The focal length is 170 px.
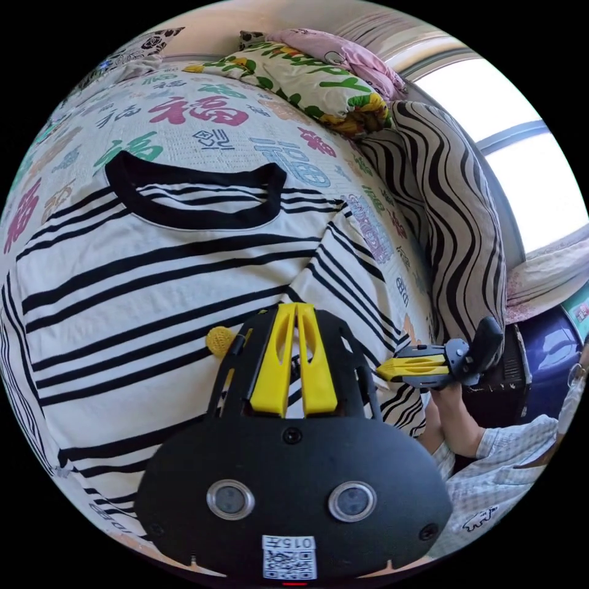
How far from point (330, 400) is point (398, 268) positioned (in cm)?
49.4

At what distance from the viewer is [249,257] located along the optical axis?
180mm

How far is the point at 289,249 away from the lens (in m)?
0.212

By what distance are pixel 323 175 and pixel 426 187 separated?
1.498 ft

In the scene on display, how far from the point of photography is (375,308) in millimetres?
286

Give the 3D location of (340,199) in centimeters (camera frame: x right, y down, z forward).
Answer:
(9.7, -23.4, 34.9)

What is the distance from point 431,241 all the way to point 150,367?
0.841 m

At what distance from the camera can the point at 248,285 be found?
17.6cm

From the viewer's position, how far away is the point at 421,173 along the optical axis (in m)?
0.444

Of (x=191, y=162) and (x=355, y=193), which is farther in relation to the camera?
(x=355, y=193)

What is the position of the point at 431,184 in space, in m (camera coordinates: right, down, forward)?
(0.488, -0.423, 0.424)

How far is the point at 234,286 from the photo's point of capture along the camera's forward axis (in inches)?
6.61

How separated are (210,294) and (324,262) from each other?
0.514ft

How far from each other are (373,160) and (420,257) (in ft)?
1.766

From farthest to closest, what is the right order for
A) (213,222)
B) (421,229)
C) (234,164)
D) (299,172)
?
(421,229)
(299,172)
(234,164)
(213,222)

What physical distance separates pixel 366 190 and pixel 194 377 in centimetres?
65.2

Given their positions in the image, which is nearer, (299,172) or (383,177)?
(299,172)

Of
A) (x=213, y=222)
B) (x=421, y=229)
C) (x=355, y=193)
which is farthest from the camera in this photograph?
(x=421, y=229)

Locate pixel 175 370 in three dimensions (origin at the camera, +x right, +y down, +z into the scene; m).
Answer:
(-0.105, 0.060, 0.119)

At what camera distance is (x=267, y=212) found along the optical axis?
0.672 ft

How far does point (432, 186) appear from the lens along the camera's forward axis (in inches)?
16.62

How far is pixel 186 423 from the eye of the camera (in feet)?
0.356
